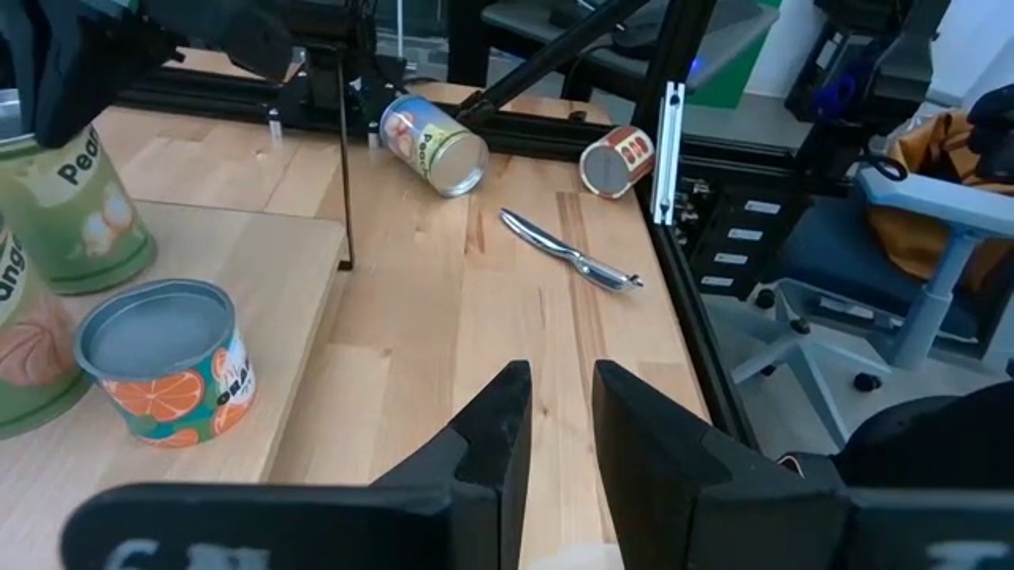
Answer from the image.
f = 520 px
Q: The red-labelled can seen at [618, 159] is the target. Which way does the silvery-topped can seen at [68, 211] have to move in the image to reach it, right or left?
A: Right.
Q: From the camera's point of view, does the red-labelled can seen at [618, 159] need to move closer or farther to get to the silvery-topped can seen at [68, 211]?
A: Closer.
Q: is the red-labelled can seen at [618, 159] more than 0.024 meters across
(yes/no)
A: Yes.
